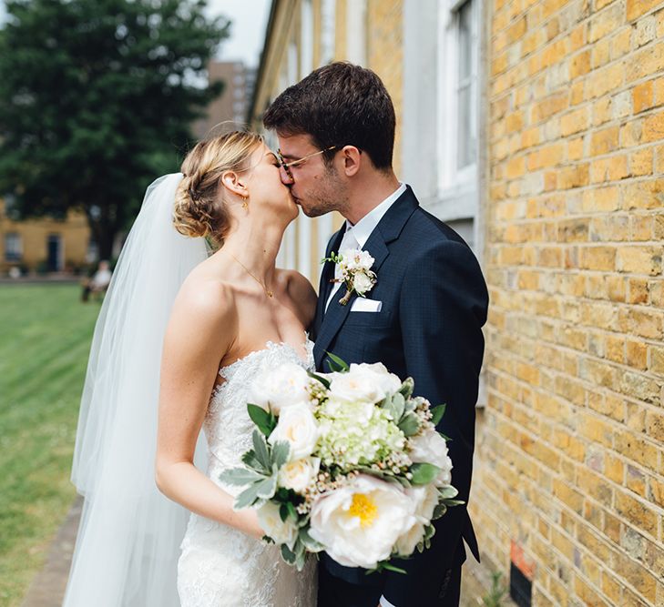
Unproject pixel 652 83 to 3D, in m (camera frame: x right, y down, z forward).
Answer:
(1.05, -0.73, 2.53)

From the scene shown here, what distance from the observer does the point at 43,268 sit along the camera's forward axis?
172 ft

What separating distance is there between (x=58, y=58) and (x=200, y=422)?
37970 mm

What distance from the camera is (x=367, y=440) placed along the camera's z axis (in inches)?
66.8

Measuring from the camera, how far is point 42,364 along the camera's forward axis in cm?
1358

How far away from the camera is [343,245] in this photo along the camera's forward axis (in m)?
2.63

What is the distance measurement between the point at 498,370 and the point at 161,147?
34684mm

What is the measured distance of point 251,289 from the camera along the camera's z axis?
8.71 feet

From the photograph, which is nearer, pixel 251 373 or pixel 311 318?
pixel 251 373

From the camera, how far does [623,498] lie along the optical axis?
273 centimetres

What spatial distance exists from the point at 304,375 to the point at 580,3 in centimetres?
211

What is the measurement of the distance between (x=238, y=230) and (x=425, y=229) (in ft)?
2.48

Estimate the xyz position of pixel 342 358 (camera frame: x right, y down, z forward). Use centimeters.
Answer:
(3, 16, 231)

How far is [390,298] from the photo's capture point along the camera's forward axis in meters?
2.24

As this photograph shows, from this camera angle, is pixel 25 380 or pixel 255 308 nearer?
pixel 255 308

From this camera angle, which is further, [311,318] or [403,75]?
[403,75]

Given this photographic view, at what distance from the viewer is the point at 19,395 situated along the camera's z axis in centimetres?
1096

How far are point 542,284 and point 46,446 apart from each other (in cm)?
645

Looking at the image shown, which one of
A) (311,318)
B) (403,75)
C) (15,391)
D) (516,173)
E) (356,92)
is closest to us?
(356,92)

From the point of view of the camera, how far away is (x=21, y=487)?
6.82m

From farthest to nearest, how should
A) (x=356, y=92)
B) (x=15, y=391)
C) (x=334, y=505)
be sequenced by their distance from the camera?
(x=15, y=391) → (x=356, y=92) → (x=334, y=505)

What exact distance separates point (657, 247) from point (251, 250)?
4.46 ft

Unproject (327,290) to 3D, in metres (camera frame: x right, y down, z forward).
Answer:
(-0.02, -0.05, 2.81)
